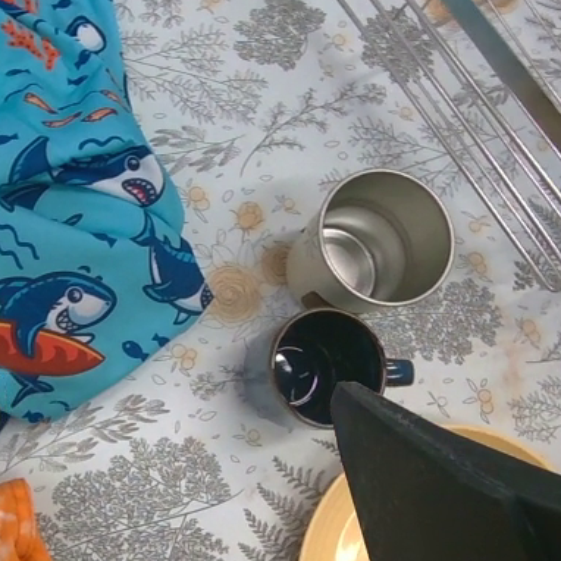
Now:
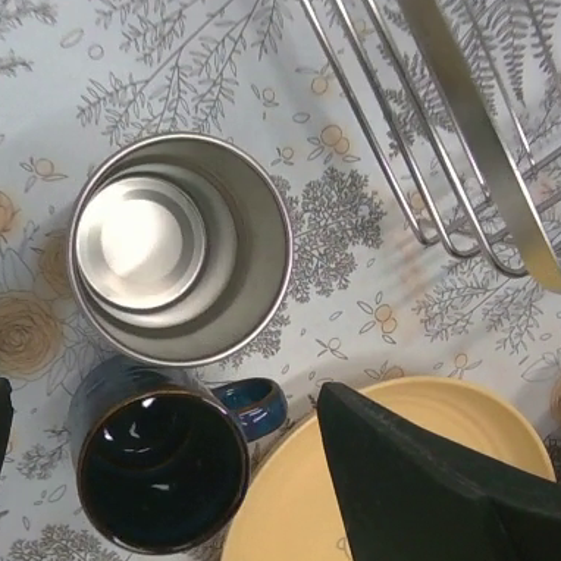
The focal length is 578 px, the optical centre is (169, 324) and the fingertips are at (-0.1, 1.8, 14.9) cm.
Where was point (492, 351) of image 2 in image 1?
out of view
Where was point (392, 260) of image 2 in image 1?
[500, 360]
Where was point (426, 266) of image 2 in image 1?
[525, 377]
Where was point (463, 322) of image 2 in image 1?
[547, 433]
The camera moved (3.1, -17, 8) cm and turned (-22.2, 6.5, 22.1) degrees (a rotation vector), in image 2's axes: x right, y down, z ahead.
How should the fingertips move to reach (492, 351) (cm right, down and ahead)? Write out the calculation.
Same point in image 1: out of view, so can't triangulate
Depth ≈ 32.4 cm
Right of the camera ≈ 18.3 cm
Down from the camera ≈ 1.6 cm
From the fingertips = (right, down, depth) - fingertips = (18.3, 1.6, 32.4) - (-0.1, 1.8, 14.9) = (18.4, -0.2, 17.5) cm
Would the fingertips close on that exact spot? no
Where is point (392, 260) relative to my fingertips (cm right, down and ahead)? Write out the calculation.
Same point in image 1: (500, 360)
Lens distortion: small
Corrected for the turn = (500, 360) rotated by (22.2, -6.5, -22.1) degrees = (390, 15)
Parallax in y = 15 - 260 = -245 px
Pixels from centre = 15 - 324 = -309 px
Depth = (focal length * move down - pixels from centre * move ahead) / parallax = (578 * (-17) - (-309) * 8) / (-245) = (-9826 - (-2472)) / (-245) = -7354 / (-245) = 30.0 cm
Right of the camera = (x - centre x) * depth / focal length = (392 - 169) * 30.0 / 578 = 11.6 cm
Down from the camera = (y - centre y) * depth / focal length = (260 - 324) * 30.0 / 578 = -3.3 cm
From the fingertips = (right, down, depth) - fingertips = (11.6, -3.3, 30.0) - (-0.1, 1.8, 14.9) = (11.7, -5.1, 15.1) cm
Would the fingertips close on that exact spot? no
